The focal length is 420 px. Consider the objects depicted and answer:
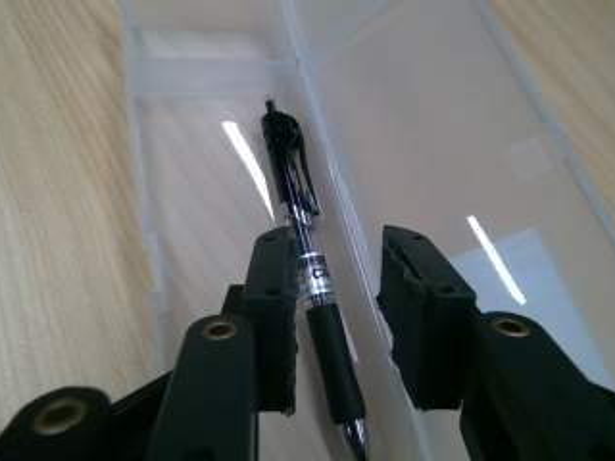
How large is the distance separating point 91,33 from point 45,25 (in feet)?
0.061

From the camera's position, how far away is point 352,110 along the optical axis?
0.195 meters

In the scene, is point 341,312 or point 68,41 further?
point 68,41

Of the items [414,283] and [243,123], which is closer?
[414,283]

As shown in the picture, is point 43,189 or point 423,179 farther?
point 423,179

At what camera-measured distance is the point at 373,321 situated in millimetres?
153

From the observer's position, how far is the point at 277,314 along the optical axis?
76mm

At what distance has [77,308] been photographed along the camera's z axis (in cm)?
13.5

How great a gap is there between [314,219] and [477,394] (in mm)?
108

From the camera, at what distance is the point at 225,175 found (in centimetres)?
17.2

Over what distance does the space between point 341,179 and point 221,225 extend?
55 millimetres

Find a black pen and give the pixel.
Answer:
(306, 252)

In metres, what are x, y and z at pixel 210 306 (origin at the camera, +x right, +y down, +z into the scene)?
(-0.034, 0.027, 0.147)

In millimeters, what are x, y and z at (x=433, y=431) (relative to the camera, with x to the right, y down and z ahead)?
(41, 65, 135)

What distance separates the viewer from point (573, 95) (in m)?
0.263

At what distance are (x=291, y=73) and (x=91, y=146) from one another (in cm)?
9.1

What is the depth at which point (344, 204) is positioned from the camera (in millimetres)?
176

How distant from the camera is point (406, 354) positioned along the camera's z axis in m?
0.085
